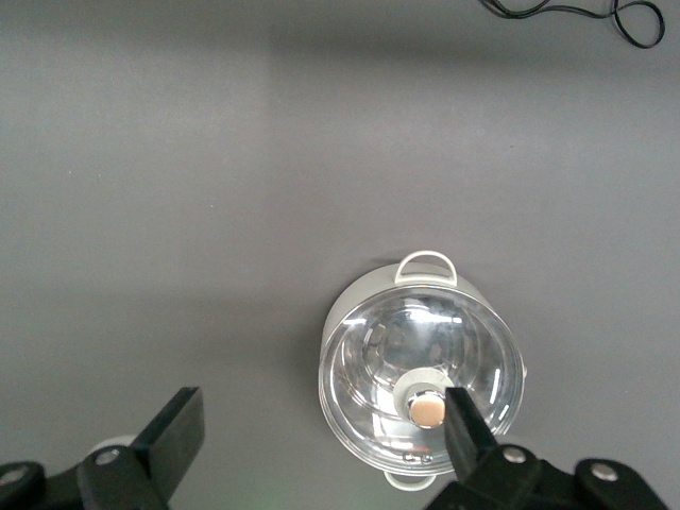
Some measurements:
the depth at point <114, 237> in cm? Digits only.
58.8
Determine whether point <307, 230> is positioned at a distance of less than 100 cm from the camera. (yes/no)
Yes.
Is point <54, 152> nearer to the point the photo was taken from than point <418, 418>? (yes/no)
No.
